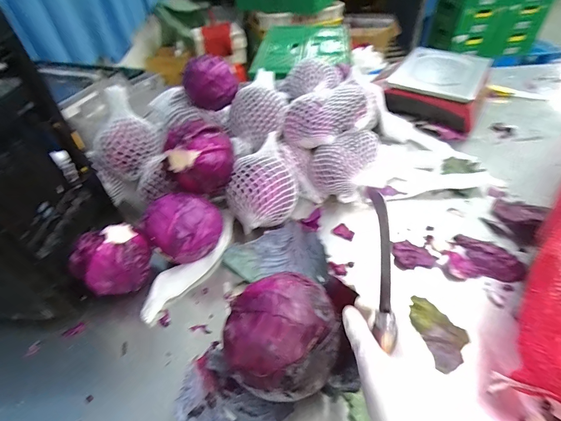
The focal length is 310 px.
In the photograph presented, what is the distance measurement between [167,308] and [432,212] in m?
0.542

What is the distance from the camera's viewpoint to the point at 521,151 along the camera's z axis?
781 mm

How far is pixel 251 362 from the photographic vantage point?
0.325 m

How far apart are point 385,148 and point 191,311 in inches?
23.69

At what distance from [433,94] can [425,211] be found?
14.67 inches

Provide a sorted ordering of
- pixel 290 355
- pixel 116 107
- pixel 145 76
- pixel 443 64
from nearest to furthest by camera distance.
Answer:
1. pixel 290 355
2. pixel 116 107
3. pixel 443 64
4. pixel 145 76

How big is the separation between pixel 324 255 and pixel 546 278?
288mm

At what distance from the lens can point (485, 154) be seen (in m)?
0.764

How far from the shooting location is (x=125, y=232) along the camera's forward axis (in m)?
0.513

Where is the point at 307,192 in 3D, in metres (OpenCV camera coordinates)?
(0.059, -0.040, 0.681)

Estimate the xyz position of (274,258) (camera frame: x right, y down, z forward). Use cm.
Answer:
(-1.1, 8.7, 54.7)

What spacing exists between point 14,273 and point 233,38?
2610 mm

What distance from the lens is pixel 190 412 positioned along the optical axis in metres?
0.365

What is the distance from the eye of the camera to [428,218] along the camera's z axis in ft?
2.032

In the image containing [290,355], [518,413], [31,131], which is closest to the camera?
[290,355]

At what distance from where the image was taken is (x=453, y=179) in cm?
70.1

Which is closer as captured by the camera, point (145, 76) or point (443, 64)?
point (443, 64)

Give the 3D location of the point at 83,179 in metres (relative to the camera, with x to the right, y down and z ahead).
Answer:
(-0.373, -0.059, 0.580)

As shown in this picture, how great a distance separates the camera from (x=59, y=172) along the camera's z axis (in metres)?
0.667

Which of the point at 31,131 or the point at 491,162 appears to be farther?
the point at 491,162

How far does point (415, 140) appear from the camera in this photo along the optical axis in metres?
0.818

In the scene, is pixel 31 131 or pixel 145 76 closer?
pixel 31 131

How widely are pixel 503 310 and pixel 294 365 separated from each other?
367mm
